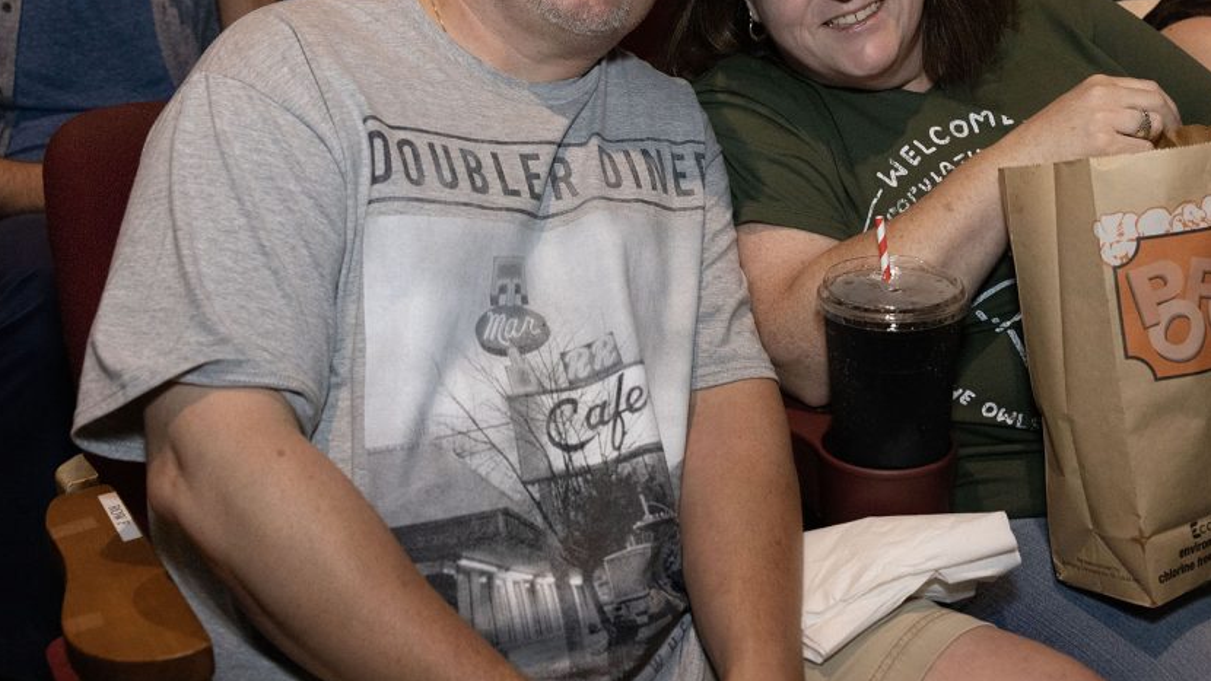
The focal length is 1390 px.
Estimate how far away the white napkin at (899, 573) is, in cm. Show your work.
Opposite edges: (802, 617), (1009, 522)
Physical size ≈ 22.2 cm
Size in pixels = √((1009 - 802)² + (617 - 522)²) = 228 px
Depth = focal length × physical size / size in pixels = 1390 × 22.2 / 228 = 135.3 cm
